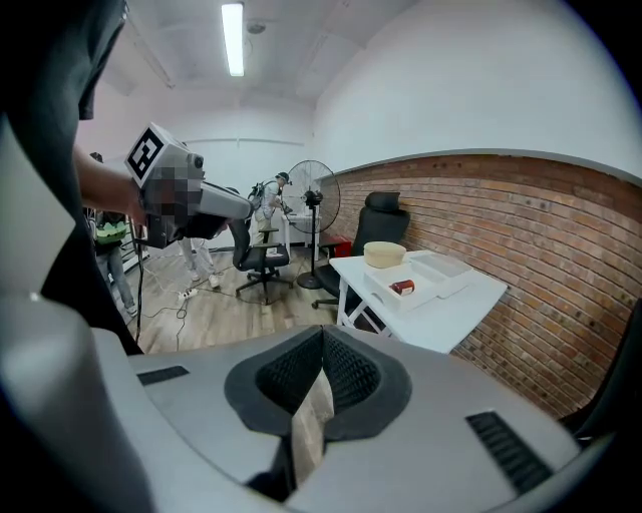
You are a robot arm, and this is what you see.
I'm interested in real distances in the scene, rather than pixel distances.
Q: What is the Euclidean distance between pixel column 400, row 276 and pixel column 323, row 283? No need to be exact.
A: I get 74cm.
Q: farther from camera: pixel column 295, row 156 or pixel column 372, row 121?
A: Pixel column 295, row 156, by depth.
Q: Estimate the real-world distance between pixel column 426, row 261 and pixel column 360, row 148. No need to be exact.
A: Around 141cm, point to point.
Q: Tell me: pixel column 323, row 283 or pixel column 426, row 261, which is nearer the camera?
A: Pixel column 426, row 261 sits closer.
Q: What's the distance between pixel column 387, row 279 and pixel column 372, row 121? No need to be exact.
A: That's roughly 151cm.
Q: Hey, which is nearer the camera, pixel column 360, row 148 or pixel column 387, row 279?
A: It's pixel column 387, row 279.
